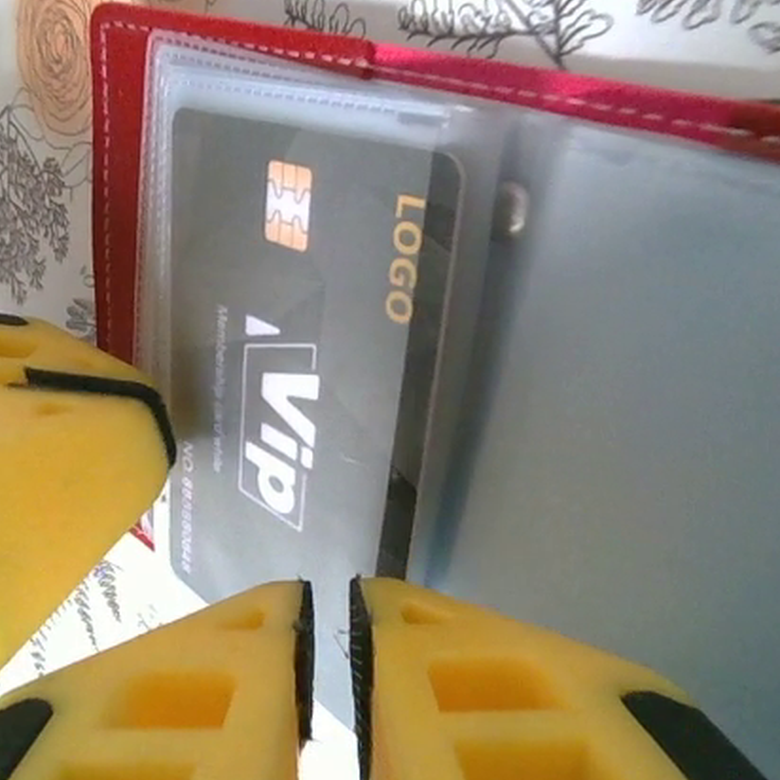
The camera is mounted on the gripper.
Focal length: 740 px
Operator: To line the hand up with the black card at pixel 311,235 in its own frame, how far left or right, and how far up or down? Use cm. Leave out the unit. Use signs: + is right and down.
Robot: -0.3, -4.2
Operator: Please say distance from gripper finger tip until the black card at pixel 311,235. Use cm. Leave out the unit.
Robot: 4.8
